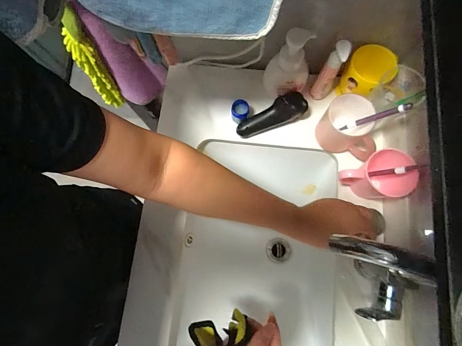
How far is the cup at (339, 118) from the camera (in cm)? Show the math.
Endpoints: (358, 95), (359, 160)
True size ≈ 12.7 cm
Apparent size = √((359 - 358)² + (160 - 95)²) = 65 px
Focal length ≈ 270 px
Distance from the camera = focal length × true size / apparent size = 270 × 12.7 / 65 = 52.8 cm
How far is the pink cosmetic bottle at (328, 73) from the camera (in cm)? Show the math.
Endpoints: (348, 40), (315, 99)
True size ≈ 13.2 cm
Apparent size = √((348 - 315)² + (99 - 40)²) = 68 px
Distance from the camera = focal length × true size / apparent size = 270 × 13.2 / 68 = 52.4 cm
